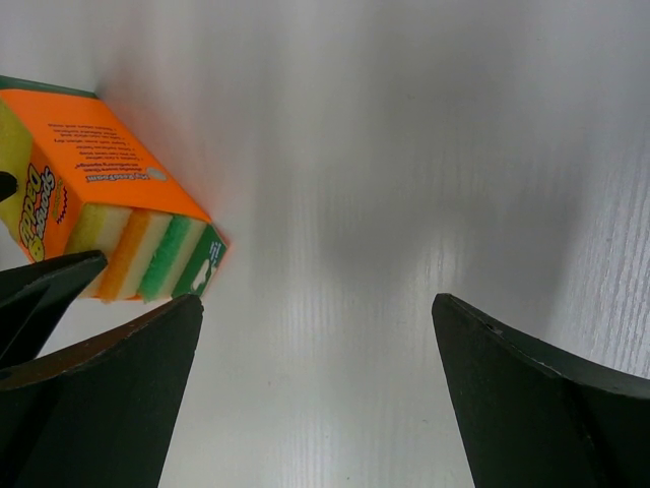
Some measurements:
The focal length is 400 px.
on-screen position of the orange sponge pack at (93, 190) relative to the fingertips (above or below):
above
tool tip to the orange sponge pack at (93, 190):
13.6 cm
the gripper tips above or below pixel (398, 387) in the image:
above
